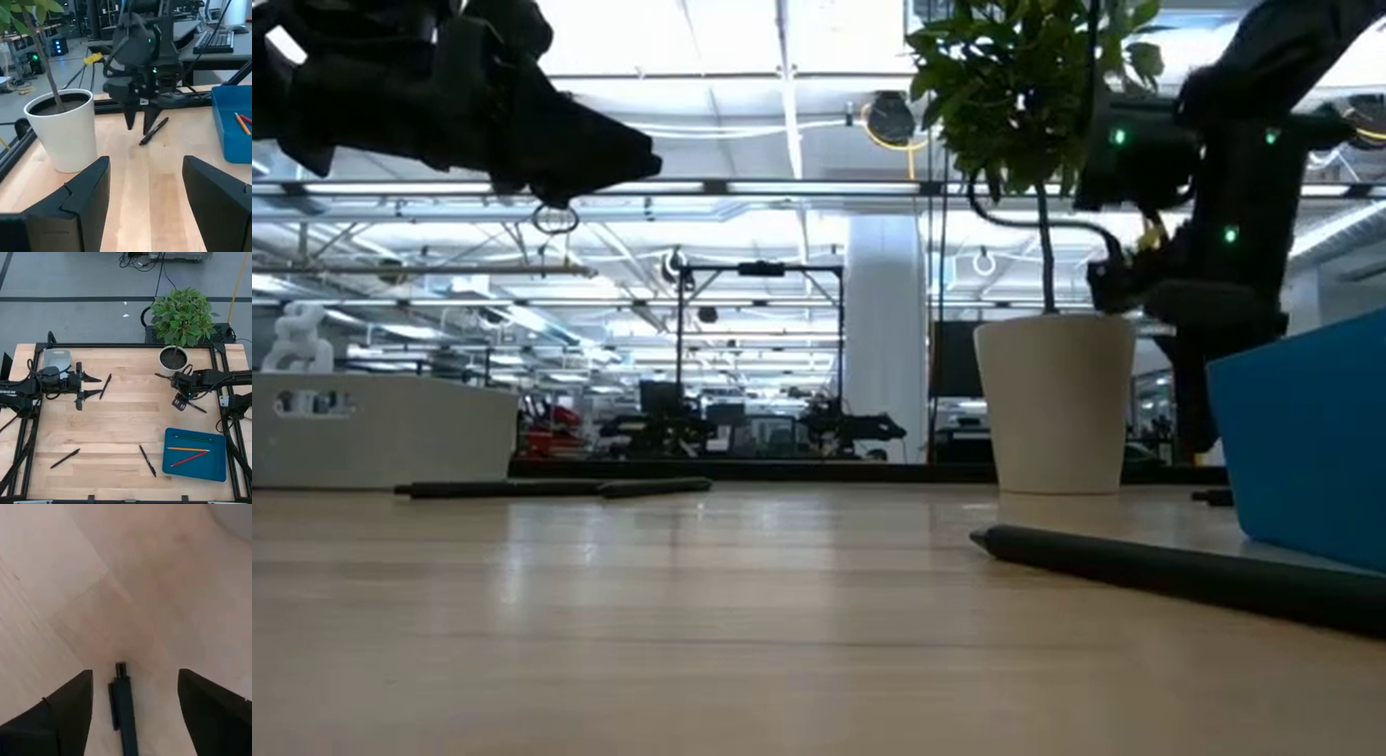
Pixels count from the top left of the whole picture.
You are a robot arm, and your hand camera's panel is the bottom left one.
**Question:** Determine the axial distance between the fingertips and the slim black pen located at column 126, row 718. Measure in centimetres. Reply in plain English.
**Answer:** Along where the gripper points, the separation between its tips and the slim black pen located at column 126, row 718 is 2.0 centimetres.

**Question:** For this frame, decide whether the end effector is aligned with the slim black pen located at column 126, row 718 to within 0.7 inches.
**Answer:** Nope

